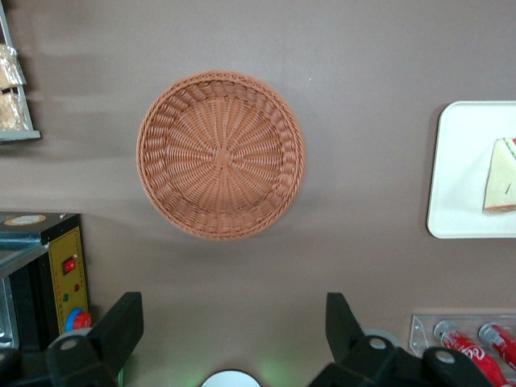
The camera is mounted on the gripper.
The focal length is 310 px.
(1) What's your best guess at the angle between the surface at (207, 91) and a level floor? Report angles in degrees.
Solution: 51
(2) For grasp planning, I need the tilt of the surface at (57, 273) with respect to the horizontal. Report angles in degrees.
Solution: 88
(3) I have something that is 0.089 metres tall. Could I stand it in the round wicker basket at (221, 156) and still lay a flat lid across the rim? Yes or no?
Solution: No
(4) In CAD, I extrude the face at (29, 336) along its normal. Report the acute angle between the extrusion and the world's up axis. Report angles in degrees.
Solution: 3
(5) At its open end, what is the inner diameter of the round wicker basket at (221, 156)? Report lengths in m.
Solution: 0.276
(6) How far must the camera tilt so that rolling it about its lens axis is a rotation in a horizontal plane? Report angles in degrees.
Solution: 12
